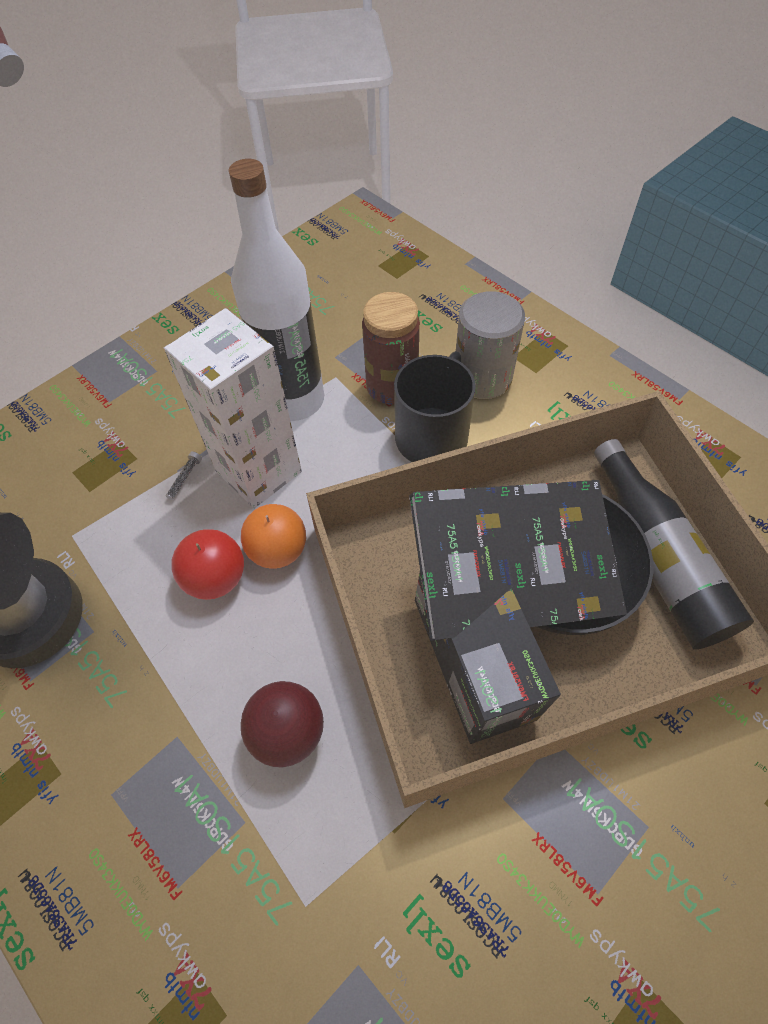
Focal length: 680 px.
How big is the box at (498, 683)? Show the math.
Actual span ≈ 10.3 cm
Endpoints: (471, 623), (518, 726)
Span in the image = sqrt((518 - 471)^2 + (726 - 623)^2) = 113 px
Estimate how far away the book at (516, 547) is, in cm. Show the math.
Actual span ≈ 12.4 cm
Endpoints: (508, 486), (527, 622)
Span in the image = sqrt((527 - 508)^2 + (622 - 486)^2) = 137 px
Distance from the camera = focal length * actual span / span in the image = 680 * 12.4 / 137 = 61.5 cm
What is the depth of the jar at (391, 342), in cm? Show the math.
Actual span ≈ 13.2 cm
Endpoints: (391, 292), (391, 403)
Span in the image = 403 - 292 = 111 px
Distance from the camera = focal length * actual span / span in the image = 680 * 13.2 / 111 = 80.9 cm
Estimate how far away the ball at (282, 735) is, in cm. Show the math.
Actual span ≈ 7.0 cm
Endpoints: (282, 681), (282, 766)
Span in the image = 766 - 681 = 85 px
Distance from the camera = focal length * actual span / span in the image = 680 * 7.0 / 85 = 56.0 cm
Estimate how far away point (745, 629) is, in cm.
67.3
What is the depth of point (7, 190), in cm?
242.2
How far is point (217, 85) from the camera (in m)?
2.747
